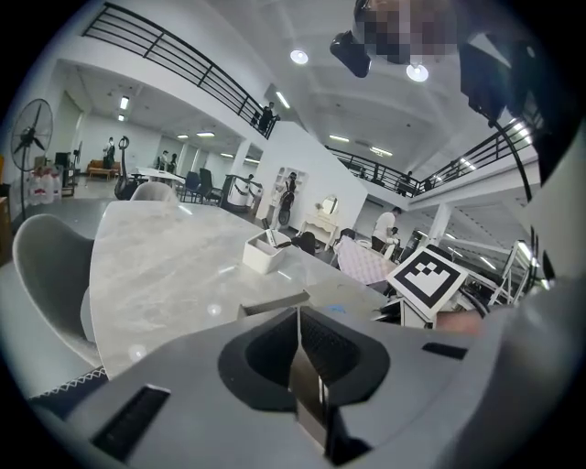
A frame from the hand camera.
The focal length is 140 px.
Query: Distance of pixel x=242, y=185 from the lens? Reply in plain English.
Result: The camera sees pixel x=242, y=185 at a depth of 3.60 metres.
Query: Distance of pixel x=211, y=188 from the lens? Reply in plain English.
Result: The camera sees pixel x=211, y=188 at a depth of 2.53 metres.
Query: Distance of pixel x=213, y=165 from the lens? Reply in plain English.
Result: The camera sees pixel x=213, y=165 at a depth of 5.53 metres.
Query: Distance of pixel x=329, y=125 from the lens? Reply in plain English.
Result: The camera sees pixel x=329, y=125 at a depth of 5.54 metres.
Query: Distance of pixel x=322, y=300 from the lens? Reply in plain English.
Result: The camera sees pixel x=322, y=300 at a depth of 0.26 metres.
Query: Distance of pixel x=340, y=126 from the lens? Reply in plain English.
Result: The camera sees pixel x=340, y=126 at a depth of 5.27 metres.
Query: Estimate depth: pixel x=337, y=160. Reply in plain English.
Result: Pixel x=337, y=160 appears at a camera distance of 3.56 metres.
